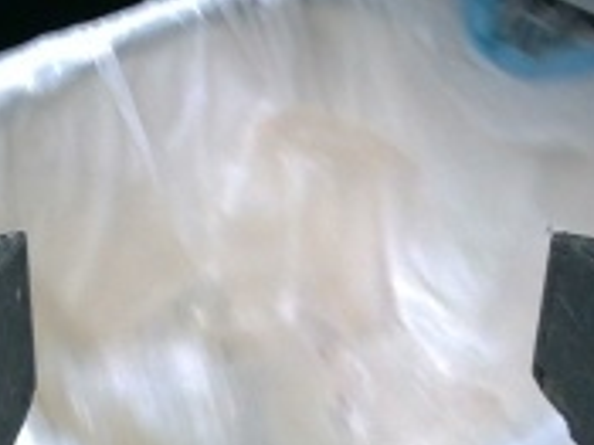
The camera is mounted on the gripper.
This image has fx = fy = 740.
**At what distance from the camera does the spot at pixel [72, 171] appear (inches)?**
Roughly 10.0 inches from the viewpoint.

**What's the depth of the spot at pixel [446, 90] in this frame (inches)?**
Roughly 9.9 inches from the viewpoint.

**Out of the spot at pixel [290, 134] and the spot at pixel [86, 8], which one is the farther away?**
I'd go with the spot at pixel [86, 8].

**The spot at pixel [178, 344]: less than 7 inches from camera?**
no

